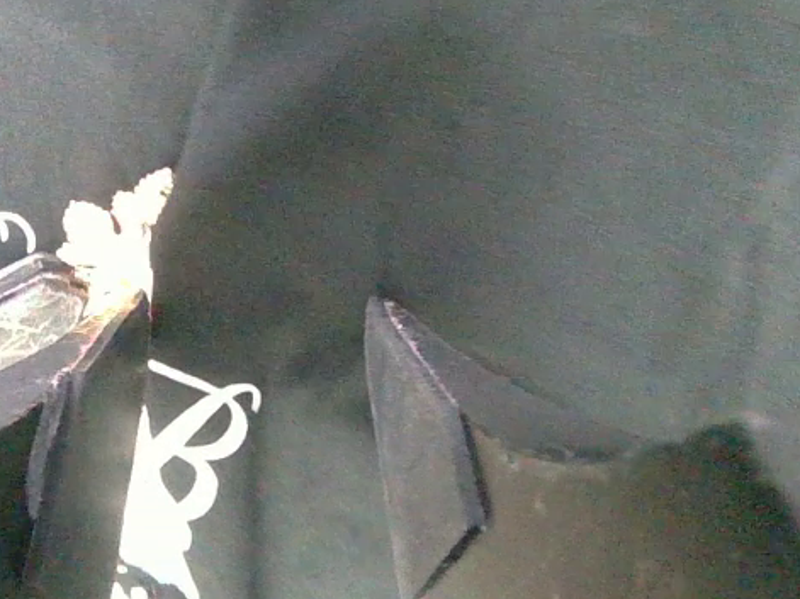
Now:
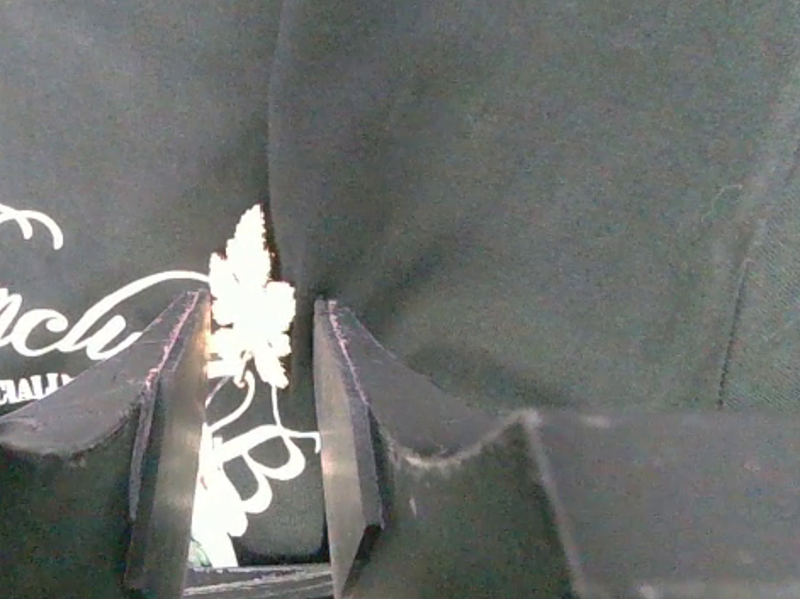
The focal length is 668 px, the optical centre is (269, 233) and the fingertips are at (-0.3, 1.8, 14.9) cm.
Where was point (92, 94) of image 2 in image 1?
[66, 90]
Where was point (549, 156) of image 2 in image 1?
[544, 153]
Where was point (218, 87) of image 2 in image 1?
[193, 84]
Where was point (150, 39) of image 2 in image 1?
[122, 34]
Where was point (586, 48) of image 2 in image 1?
[584, 35]
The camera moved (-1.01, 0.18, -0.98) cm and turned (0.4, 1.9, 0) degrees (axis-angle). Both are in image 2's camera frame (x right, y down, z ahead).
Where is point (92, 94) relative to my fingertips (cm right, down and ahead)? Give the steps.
Match in image 1: (66, 90)
Lens distortion: small
With the camera's turn undone = (66, 90) rotated by (-0.4, -1.9, 0) degrees = (42, 93)
Disparity in x = 42 − 92 = -50 px
Pixels from centre = 42 − 269 = -227 px
Depth = (focal length × move right − pixels from centre × move ahead) ÷ disparity = (668 × (-1.01) − (-227) × (-0.98)) ÷ (-50) = (-674.68 − 222.46) ÷ (-50) = -897.14 ÷ (-50) = 17.9 cm
Right of the camera = (x − centre x) × depth ÷ focal length = (92 − 269) × 17.9 ÷ 668 = -4.7 cm
Down from the camera = (y − centre y) × depth ÷ focal length = (94 − 233) × 17.9 ÷ 668 = -3.7 cm
Offset = (right, down, depth) − fingertips = (-4.7, -3.7, 17.9) − (-0.3, 1.8, 14.9) = (-4.4, -5.5, 3.0) cm
Between the fingers? no
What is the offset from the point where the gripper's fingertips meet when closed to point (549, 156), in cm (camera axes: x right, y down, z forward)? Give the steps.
Match in image 1: (544, 153)
Lens distortion: small
With the camera's turn undone = (544, 153) rotated by (-0.4, -1.9, 0) degrees = (518, 159)
Disparity in x = 518 − 549 = -31 px
Pixels from centre = 518 − 269 = 249 px
Depth = (focal length × move right − pixels from centre × move ahead) ÷ disparity = (668 × (-1.01) − 249 × (-0.98)) ÷ (-31) = (-674.68 − (-244.02)) ÷ (-31) = -430.66 ÷ (-31) = 13.9 cm
Right of the camera = (x − centre x) × depth ÷ focal length = (549 − 269) × 13.9 ÷ 668 = 5.8 cm
Down from the camera = (y − centre y) × depth ÷ focal length = (156 − 233) × 13.9 ÷ 668 = -1.6 cm
Offset = (right, down, depth) − fingertips = (5.8, -1.6, 13.9) − (-0.3, 1.8, 14.9) = (6.1, -3.4, -1.0) cm
Between the fingers? no
